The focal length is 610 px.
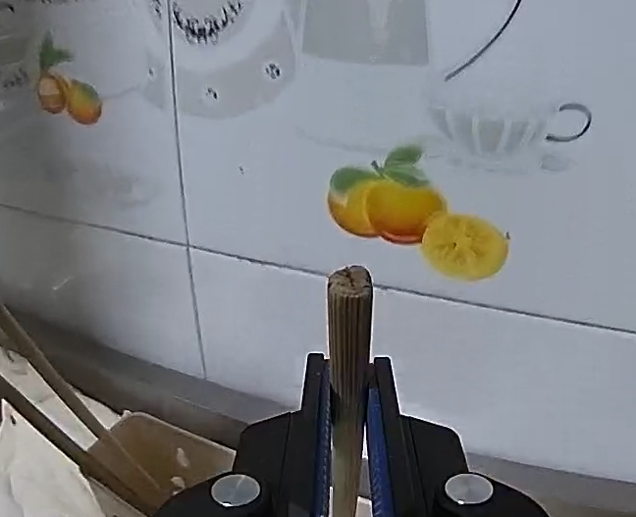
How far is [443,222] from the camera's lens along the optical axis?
306 mm

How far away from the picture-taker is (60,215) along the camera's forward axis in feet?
1.41

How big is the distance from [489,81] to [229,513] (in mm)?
239

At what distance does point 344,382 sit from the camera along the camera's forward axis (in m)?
0.11

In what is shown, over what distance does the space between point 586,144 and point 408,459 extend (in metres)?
0.22

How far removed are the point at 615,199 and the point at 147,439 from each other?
0.30m

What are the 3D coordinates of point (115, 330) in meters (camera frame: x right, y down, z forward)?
(-0.161, 0.058, 0.460)

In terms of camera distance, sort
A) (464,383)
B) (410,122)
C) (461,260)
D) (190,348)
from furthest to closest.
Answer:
(190,348) → (464,383) → (461,260) → (410,122)

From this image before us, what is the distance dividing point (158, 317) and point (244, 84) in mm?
194

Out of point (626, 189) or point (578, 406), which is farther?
point (578, 406)

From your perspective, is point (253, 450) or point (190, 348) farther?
point (190, 348)

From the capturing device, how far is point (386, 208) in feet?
1.04

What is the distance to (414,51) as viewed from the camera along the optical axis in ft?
0.89

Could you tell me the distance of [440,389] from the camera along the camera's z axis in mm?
354

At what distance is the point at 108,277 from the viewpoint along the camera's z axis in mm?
435

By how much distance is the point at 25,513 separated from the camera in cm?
42.5

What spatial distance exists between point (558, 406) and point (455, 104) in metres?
0.18

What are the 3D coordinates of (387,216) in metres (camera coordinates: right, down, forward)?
(0.037, -0.022, 0.318)

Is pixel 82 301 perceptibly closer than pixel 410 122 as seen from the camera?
No

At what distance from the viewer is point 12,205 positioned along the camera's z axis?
452 mm

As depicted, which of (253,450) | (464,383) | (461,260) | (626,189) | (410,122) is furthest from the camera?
(464,383)

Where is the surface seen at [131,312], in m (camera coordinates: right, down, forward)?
(-0.141, 0.042, 0.441)
